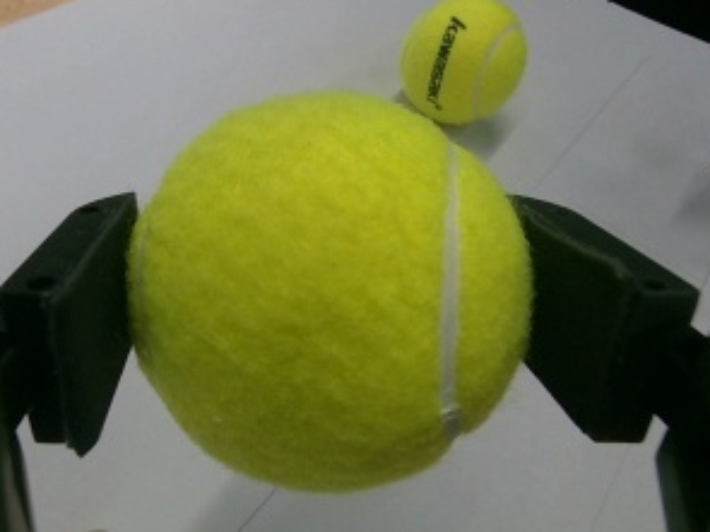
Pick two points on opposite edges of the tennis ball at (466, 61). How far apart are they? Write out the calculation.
Actual size ≈ 6.2 cm
Edge pixels: (421, 16), (505, 99)
Size in pixels = √((505 - 421)² + (99 - 16)²) = 118 px
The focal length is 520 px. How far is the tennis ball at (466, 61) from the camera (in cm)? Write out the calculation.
Distance from the camera = focal length × actual size / size in pixels = 520 × 6.2 / 118 = 27.3 cm
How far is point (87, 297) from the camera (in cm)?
8.1
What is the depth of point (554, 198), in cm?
28.3
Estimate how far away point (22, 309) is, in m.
0.07
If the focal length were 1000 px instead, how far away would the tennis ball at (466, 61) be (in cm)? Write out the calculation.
Distance from the camera = focal length × actual size / size in pixels = 1000 × 6.2 / 118 = 52.5 cm
